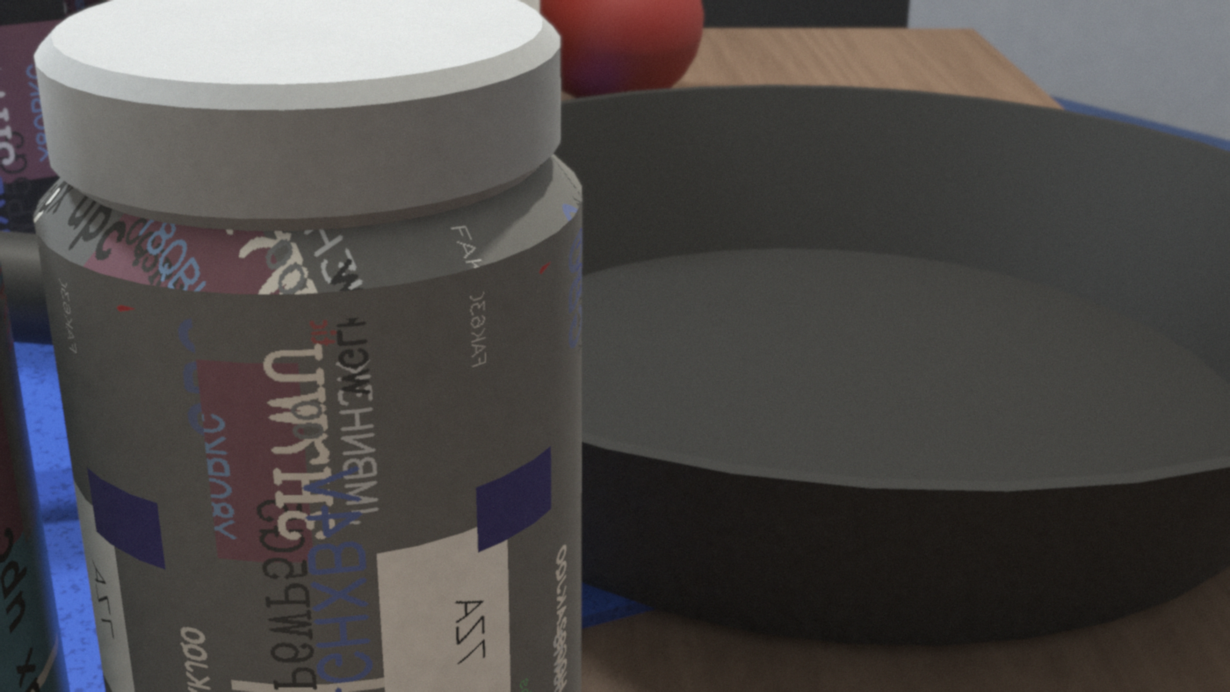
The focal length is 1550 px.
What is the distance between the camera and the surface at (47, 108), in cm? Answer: Roughly 16.3 cm
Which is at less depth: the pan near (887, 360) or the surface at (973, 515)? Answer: The surface at (973, 515)
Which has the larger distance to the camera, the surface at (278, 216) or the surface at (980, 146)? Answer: The surface at (980, 146)
